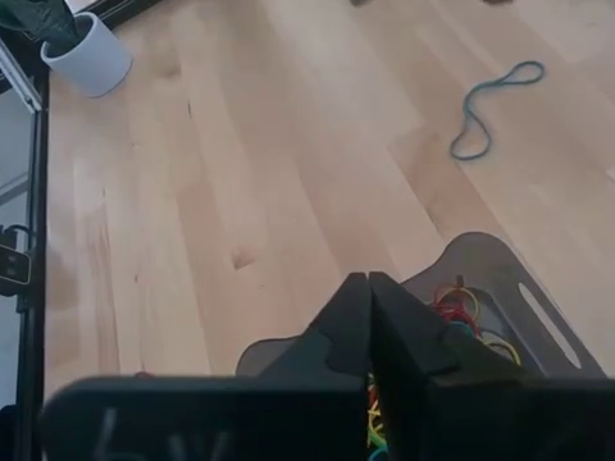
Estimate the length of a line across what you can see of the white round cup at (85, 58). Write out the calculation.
Real size ~ 9.6 cm
Endpoints: (65, 79), (112, 32)
Size in pixels = sqrt((112 - 65)**2 + (79 - 32)**2) = 66 px
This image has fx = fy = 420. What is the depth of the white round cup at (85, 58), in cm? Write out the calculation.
Distance from the camera = focal length * real size / size in pixels = 420 * 9.6 / 66 = 61.1 cm
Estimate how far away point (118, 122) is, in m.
0.577
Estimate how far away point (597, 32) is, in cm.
39.9
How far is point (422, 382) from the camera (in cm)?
6.2
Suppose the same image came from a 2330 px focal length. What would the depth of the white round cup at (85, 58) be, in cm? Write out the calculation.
Distance from the camera = focal length * real size / size in pixels = 2330 * 9.6 / 66 = 338.9 cm
